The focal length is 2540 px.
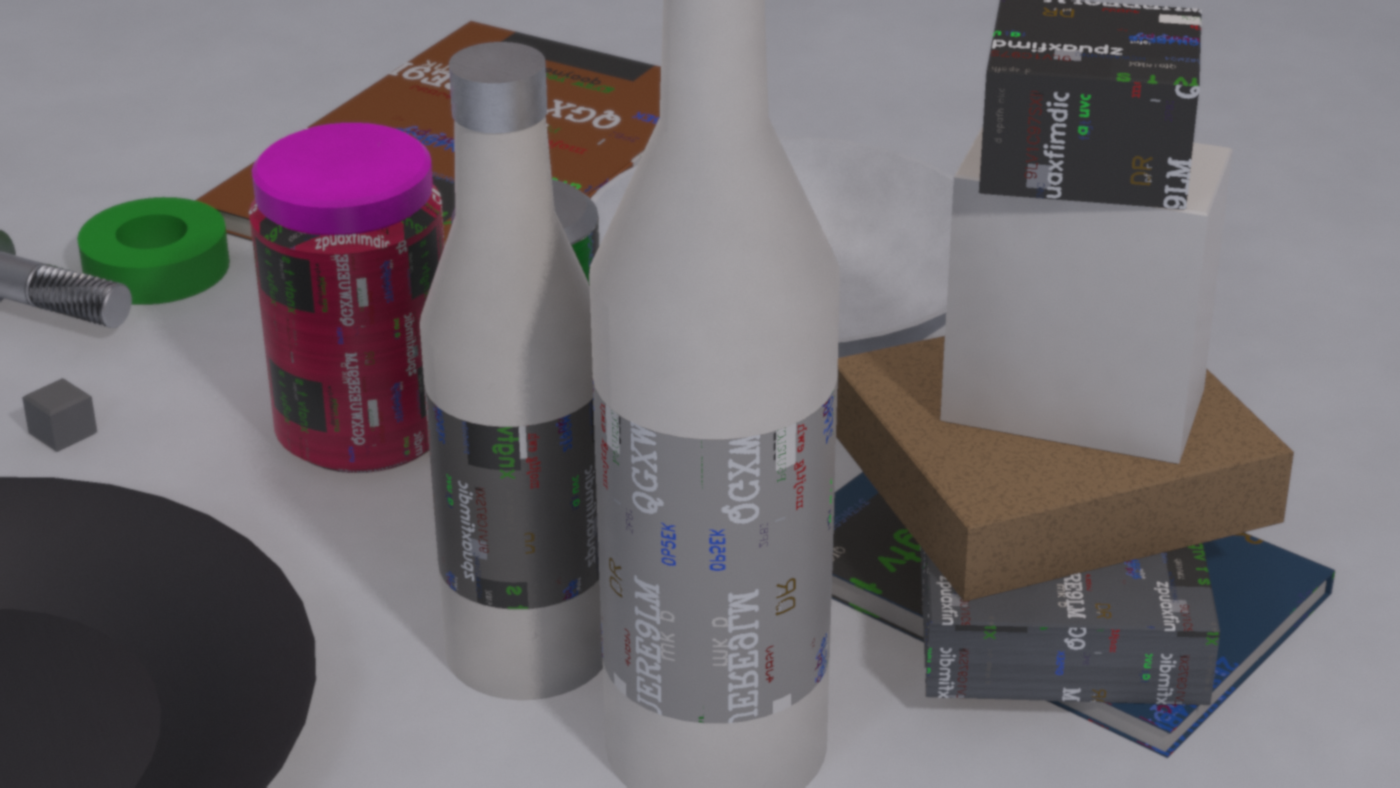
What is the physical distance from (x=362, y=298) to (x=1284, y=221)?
1.499ft

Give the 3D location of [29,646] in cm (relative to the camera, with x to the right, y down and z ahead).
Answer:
(-24.0, 9.1, 91.0)

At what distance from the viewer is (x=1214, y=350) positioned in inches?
42.62

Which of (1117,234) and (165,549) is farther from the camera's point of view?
(165,549)

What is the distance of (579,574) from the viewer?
2.855 feet

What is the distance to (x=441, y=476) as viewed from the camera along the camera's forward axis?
854mm

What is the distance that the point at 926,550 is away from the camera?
2.898ft

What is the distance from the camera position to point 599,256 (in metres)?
0.763

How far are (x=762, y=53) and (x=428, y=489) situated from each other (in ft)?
1.083

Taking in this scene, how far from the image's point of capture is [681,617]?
2.610 feet

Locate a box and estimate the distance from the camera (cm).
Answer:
(1083, 313), 85.5 cm

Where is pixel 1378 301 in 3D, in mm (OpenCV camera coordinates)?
(298, -41, 1116)

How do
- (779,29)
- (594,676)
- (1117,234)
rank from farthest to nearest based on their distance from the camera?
(779,29) > (594,676) > (1117,234)

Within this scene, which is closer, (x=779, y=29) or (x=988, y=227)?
(x=988, y=227)

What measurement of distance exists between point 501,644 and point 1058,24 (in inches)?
11.13

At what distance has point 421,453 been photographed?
1.009 metres

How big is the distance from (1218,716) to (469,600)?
26.2 centimetres

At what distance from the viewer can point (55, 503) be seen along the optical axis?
3.136 ft
